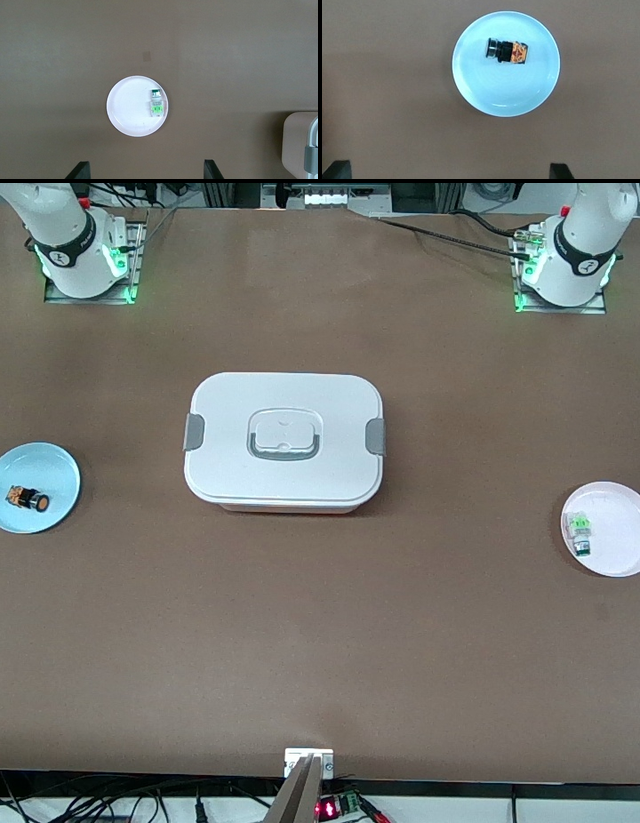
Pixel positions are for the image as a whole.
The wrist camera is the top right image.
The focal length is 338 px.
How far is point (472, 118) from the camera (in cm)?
61.4
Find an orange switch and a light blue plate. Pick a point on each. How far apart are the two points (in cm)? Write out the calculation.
Orange switch: at (508, 49), depth ≈ 57.0 cm
Light blue plate: at (506, 91), depth ≈ 60.4 cm
Offset in the image plane ≈ 7.3 cm
Depth offset = 60.4 - 57.0 = 3.4 cm
Distance = √(offset in the image plane² + depth offset²) = √(7.3² + 3.4²) = 8.1 cm
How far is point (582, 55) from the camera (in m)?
0.594
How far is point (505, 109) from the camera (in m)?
0.602
